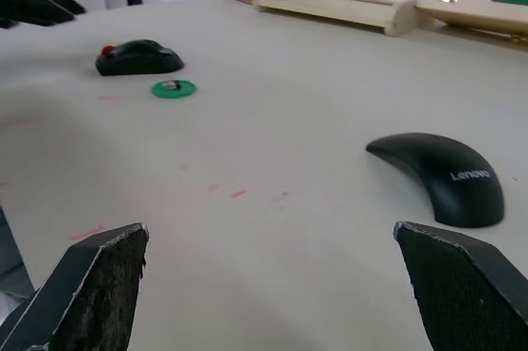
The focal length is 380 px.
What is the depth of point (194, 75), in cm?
47.0
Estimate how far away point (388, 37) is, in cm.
60.7
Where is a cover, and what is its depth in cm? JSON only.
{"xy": [442, 175], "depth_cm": 24.0}
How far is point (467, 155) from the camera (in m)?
0.253
